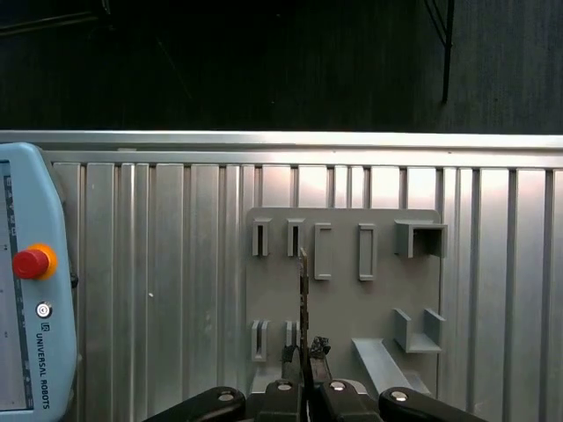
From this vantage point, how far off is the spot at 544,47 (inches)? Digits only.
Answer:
47.9
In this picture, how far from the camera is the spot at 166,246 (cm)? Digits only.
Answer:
38.8
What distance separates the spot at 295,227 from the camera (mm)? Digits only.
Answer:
365
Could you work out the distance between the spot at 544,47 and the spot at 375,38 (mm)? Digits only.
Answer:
600
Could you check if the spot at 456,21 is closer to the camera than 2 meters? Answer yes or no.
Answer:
yes
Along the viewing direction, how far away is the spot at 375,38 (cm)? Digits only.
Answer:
121.7
